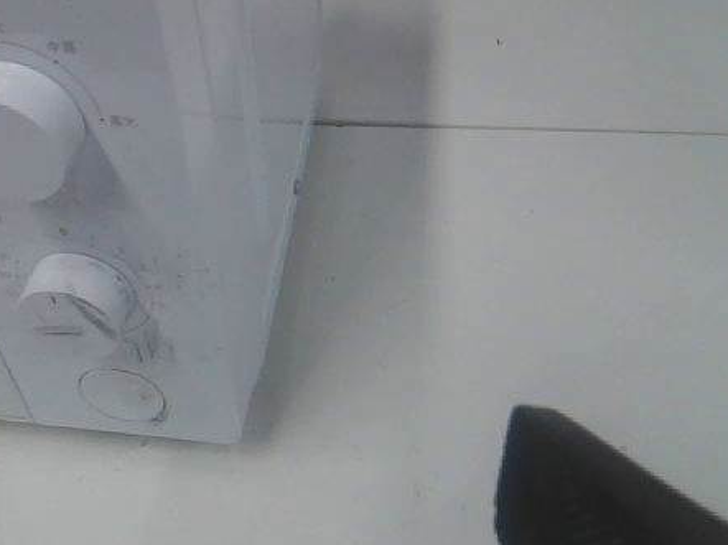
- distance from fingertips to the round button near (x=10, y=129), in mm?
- That's about 132 millimetres.
